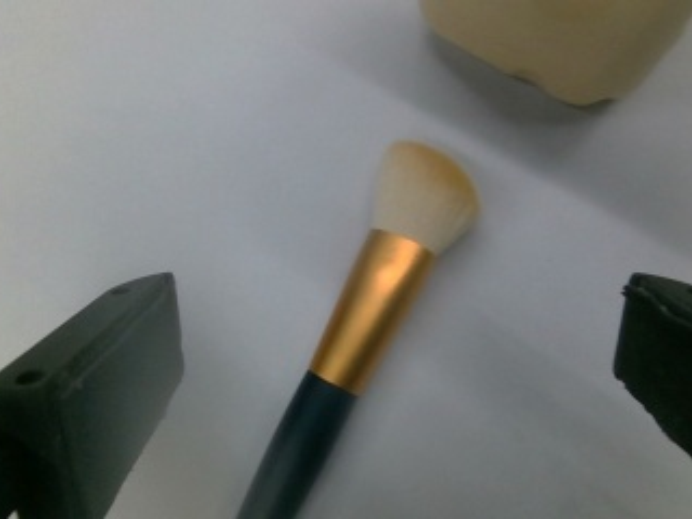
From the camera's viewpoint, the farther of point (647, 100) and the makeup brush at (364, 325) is point (647, 100).
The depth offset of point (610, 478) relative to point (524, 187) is -24 millimetres.
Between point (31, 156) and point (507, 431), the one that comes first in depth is point (507, 431).
